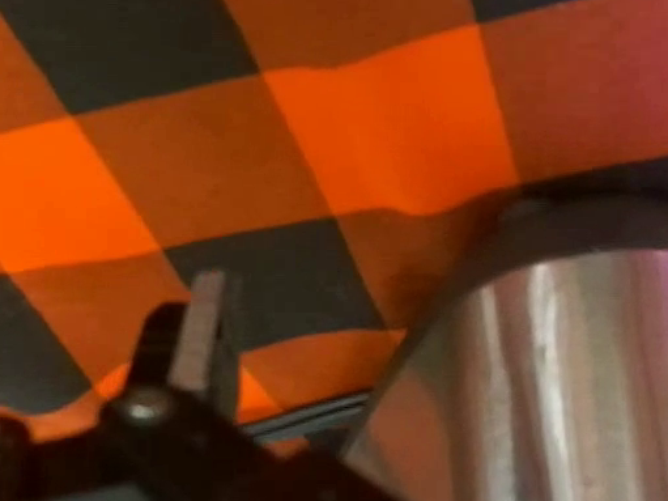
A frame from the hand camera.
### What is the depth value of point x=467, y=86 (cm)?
16.6 cm.

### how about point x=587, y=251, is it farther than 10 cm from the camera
yes

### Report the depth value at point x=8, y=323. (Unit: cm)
Around 22.5 cm.

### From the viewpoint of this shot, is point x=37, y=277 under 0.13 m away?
no

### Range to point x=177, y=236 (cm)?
20.1 cm.

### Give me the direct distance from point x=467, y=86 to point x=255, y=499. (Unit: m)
Estimated: 0.094 m.

